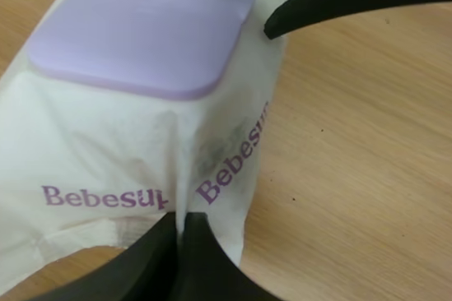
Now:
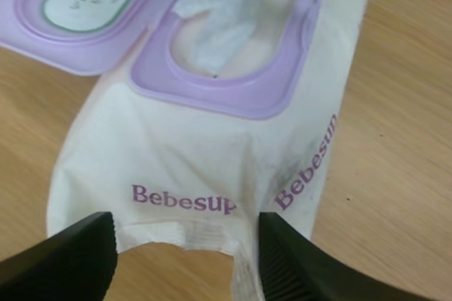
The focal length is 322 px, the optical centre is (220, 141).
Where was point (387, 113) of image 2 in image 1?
[325, 108]
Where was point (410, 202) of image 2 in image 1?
[355, 196]
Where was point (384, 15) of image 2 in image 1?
hidden
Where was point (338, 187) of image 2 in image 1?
[283, 188]
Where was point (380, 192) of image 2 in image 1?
[325, 188]
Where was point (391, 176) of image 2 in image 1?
[335, 171]
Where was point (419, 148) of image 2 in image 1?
[359, 140]
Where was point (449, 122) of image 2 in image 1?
[385, 113]
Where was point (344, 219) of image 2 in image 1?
[291, 220]
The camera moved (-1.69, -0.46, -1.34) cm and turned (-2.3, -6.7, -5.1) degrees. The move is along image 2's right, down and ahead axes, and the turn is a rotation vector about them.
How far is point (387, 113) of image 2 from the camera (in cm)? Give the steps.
Same point in image 1: (325, 108)
Lens distortion: small
With the camera's turn undone = (325, 108) rotated by (2.3, 6.7, 5.1) degrees = (372, 105)
Disparity in x = 372 − 387 = -15 px
Pixels from centre = 372 − 220 = 152 px
Depth = (focal length × move right − pixels from centre × move ahead) ÷ disparity = (322 × (-1.69) − 152 × (-1.34)) ÷ (-15) = (-544.18 − (-203.68)) ÷ (-15) = -340.5 ÷ (-15) = 22.7 cm
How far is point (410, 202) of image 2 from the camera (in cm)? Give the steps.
Same point in image 1: (355, 196)
Lens distortion: small
With the camera's turn undone = (355, 196) rotated by (2.3, 6.7, 5.1) degrees = (395, 200)
Disparity in x = 395 − 410 = -15 px
Pixels from centre = 395 − 220 = 175 px
Depth = (focal length × move right − pixels from centre × move ahead) ÷ disparity = (322 × (-1.69) − 175 × (-1.34)) ÷ (-15) = (-544.18 − (-234.5)) ÷ (-15) = -309.68 ÷ (-15) = 20.6 cm
